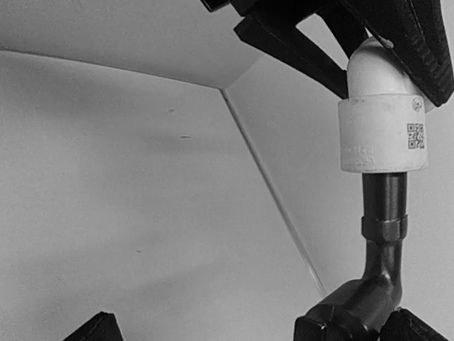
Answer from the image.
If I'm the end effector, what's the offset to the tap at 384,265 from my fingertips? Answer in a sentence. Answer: Your fingertips get to the tap at 384,265 if you move the hand 4.6 cm to the right, 0.9 cm up and 2.0 cm forward.
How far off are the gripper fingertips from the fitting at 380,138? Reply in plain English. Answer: Straight-line range from the fingertips to the fitting at 380,138: 7.7 cm.
